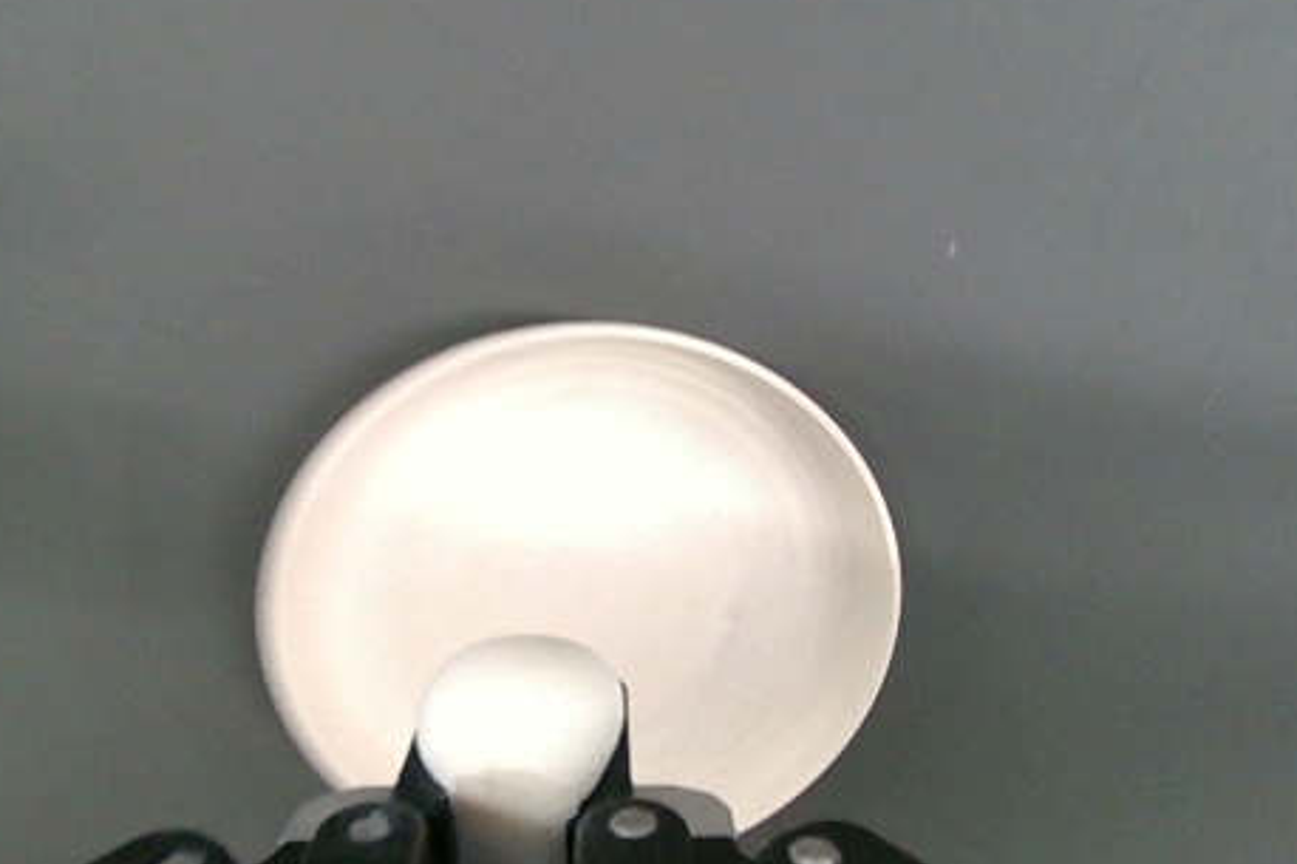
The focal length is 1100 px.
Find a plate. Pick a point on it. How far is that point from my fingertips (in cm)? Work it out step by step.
Where the fingertips would meet: at (531, 792), depth ≈ 16.4 cm
Plate: at (576, 536), depth ≈ 36.1 cm
Forward = object depth - fingertip depth = 36.1 - 16.4 = 19.7 cm
Right of the fingertips ≈ 0.2 cm
Down from the fingertips ≈ -1.0 cm
Straight-line distance = √(forward² + right² + down²) = √(19.7² + 0.2² + (-1.0)²) = 19.7 cm
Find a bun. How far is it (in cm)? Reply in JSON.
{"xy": [516, 780], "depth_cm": 12.6}
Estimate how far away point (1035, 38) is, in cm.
32.5
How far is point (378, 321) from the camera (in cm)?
34.0
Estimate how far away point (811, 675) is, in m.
0.370
